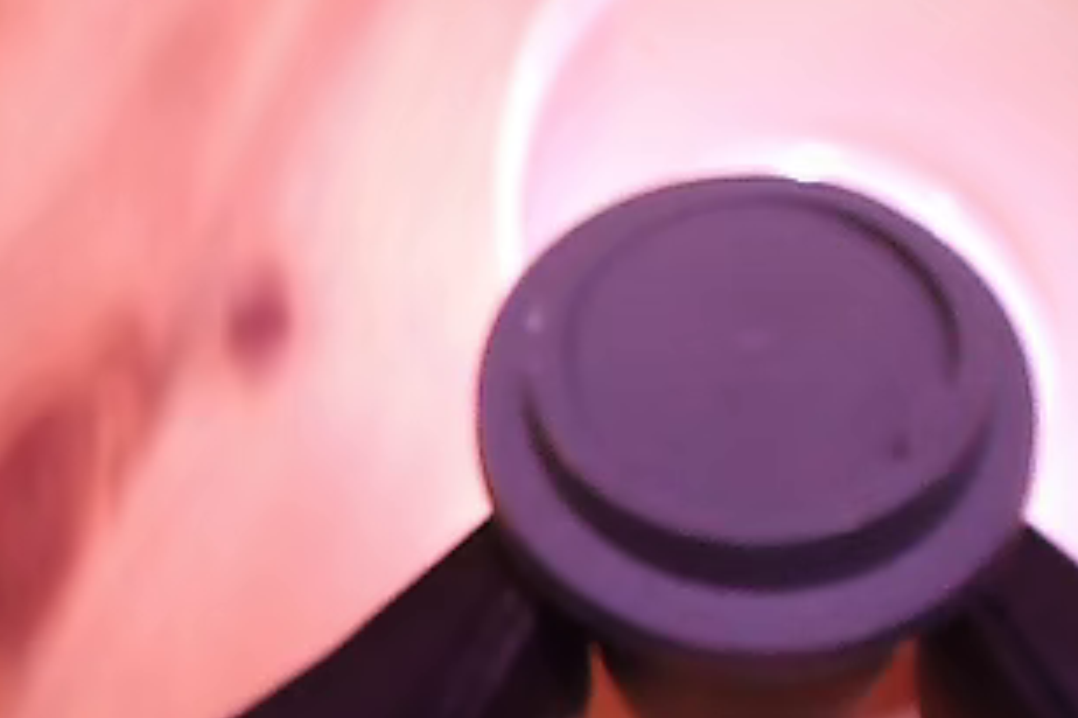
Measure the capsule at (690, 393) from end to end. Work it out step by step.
True size ~ 3.0 cm
Opposite edges: (539, 257), (940, 618)
Size in the image = sqrt((940 - 539)**2 + (618 - 257)**2) = 540 px
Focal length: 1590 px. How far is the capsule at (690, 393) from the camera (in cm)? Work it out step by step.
Distance from the camera = focal length * true size / size in the image = 1590 * 3.0 / 540 = 8.8 cm
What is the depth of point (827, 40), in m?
0.20
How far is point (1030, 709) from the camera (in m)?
0.09
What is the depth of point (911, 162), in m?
0.22
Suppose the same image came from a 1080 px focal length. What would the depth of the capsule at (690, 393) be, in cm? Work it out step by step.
Distance from the camera = focal length * true size / size in the image = 1080 * 3.0 / 540 = 6.0 cm
